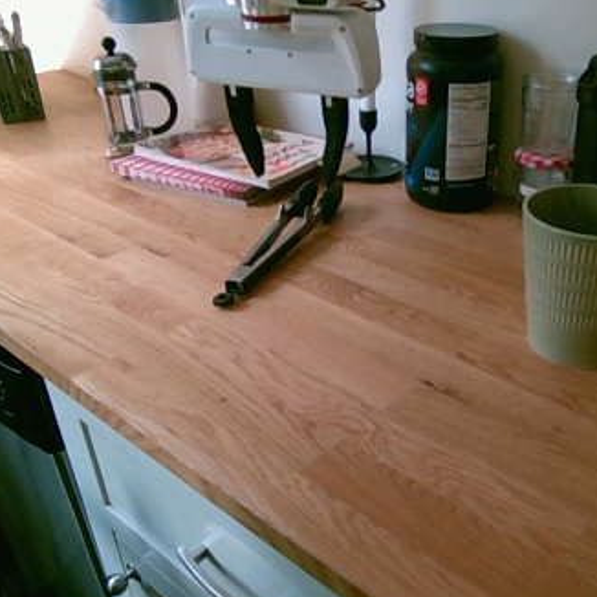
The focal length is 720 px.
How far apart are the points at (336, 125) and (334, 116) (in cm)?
1.2
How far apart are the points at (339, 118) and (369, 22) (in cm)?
9.5
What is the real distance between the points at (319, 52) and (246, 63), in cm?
8.3
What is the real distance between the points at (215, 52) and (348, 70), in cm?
14.6
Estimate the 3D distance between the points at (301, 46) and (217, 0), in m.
0.097
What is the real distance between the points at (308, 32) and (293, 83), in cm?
5.0
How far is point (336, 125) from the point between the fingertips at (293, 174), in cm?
8.4
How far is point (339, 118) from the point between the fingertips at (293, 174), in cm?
8.9
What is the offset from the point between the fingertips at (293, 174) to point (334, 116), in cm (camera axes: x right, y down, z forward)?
4.9, -4.2, -6.8
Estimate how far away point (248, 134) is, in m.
0.737
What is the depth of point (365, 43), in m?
0.635
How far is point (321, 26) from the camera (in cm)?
63.2
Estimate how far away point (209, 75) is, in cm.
71.1
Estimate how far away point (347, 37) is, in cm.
62.4
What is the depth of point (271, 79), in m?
0.683
